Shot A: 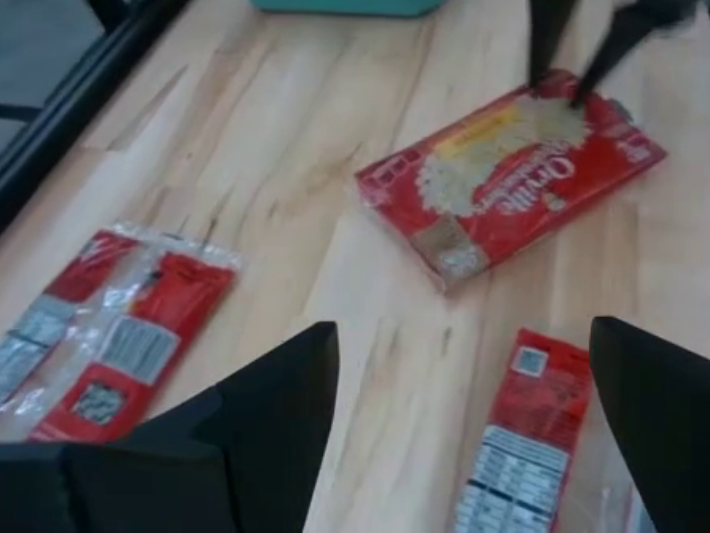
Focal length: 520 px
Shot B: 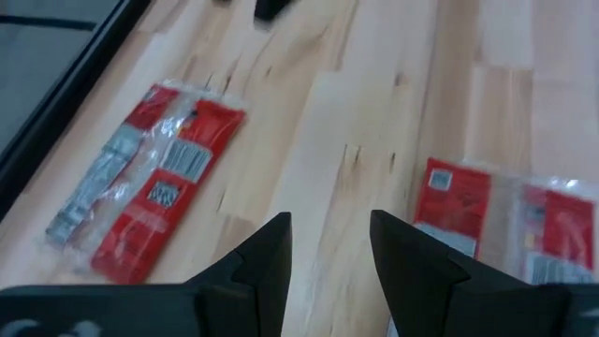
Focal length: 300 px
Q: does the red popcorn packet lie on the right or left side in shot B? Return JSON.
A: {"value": "left"}
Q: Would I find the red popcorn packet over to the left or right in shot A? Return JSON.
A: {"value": "right"}
